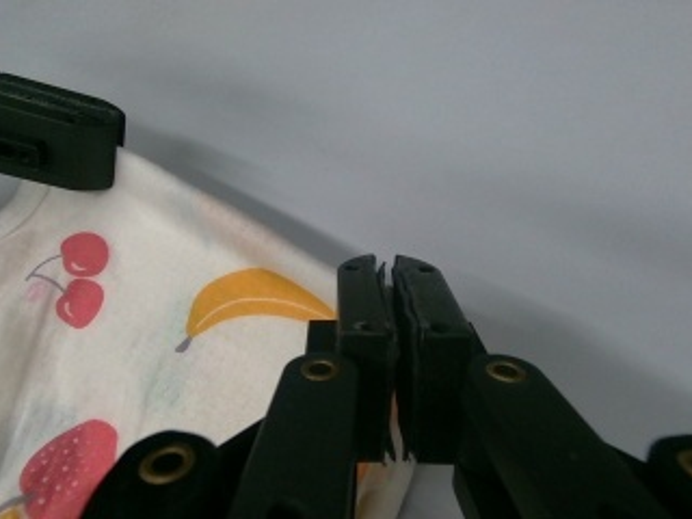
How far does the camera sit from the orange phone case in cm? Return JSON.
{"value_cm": null}
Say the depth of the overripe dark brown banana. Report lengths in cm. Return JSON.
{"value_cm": null}
